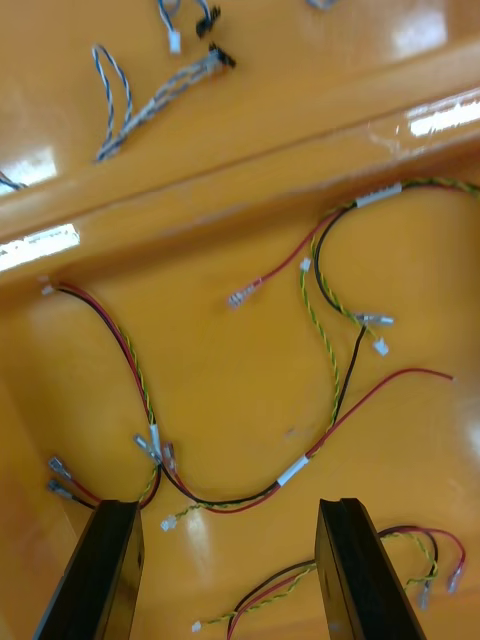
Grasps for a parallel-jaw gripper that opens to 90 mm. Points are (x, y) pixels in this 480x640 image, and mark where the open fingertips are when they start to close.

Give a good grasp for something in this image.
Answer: [[231, 270], [256, 313]]

